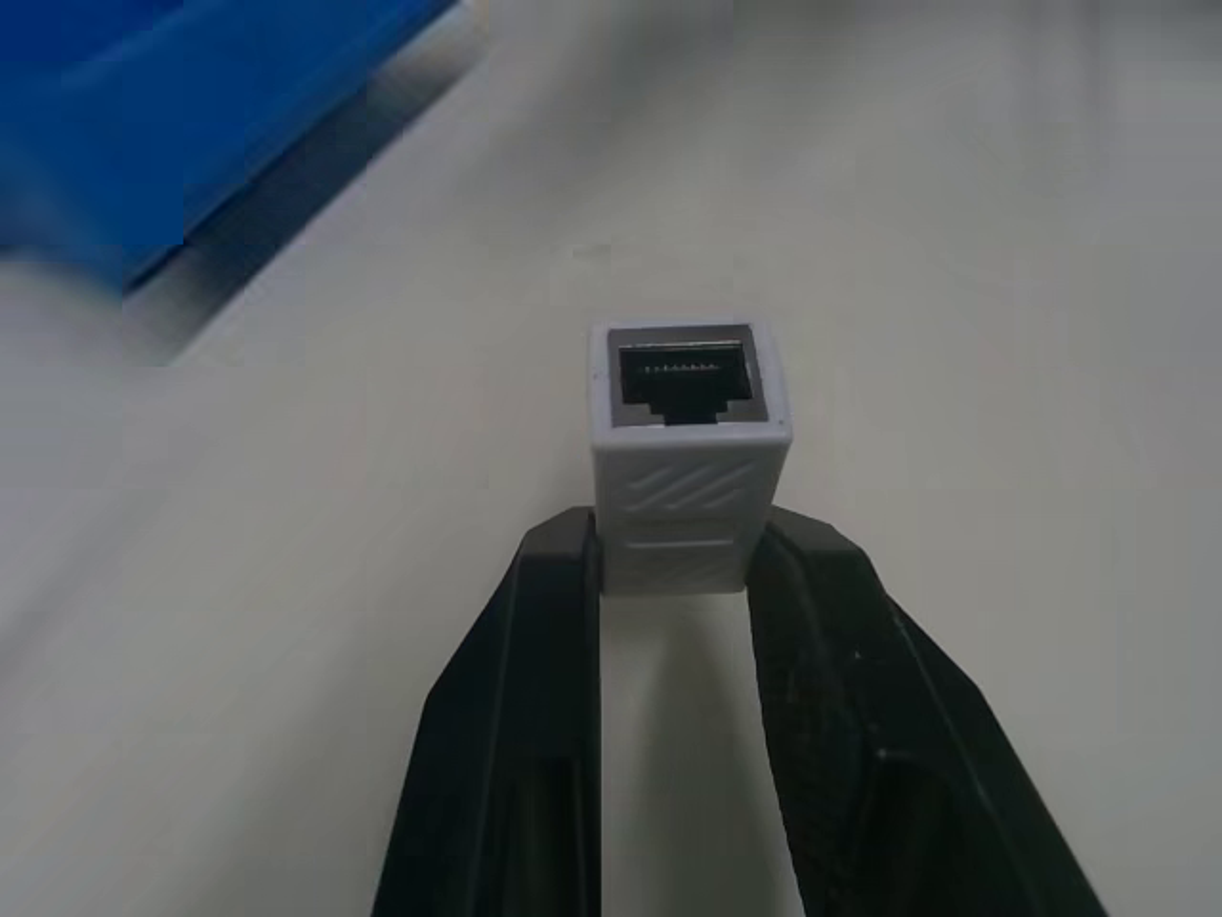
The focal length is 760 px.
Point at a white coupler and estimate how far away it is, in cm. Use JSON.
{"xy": [686, 446], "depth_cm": 7.8}
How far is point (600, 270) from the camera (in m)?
0.171
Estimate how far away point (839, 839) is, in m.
0.064
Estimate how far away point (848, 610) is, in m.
0.072
